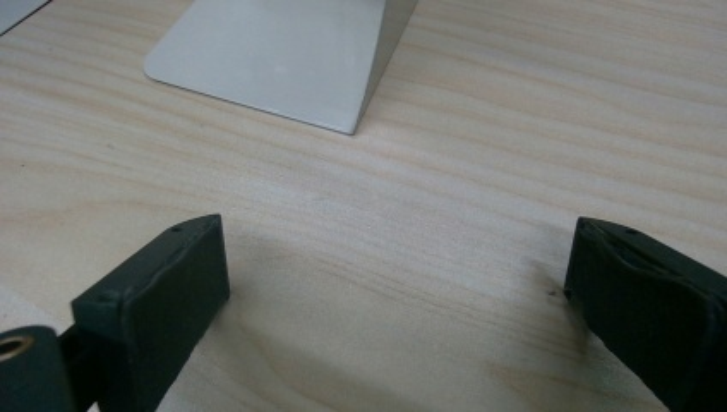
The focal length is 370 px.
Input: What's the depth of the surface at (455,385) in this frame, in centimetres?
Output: ~8.6cm
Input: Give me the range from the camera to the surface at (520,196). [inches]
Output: ~4.3in
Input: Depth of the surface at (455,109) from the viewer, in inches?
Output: ~5.0in
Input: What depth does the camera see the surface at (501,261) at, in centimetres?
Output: ~10.0cm
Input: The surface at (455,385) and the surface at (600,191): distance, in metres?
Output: ~0.071m
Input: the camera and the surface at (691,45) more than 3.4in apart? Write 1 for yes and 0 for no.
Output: 1
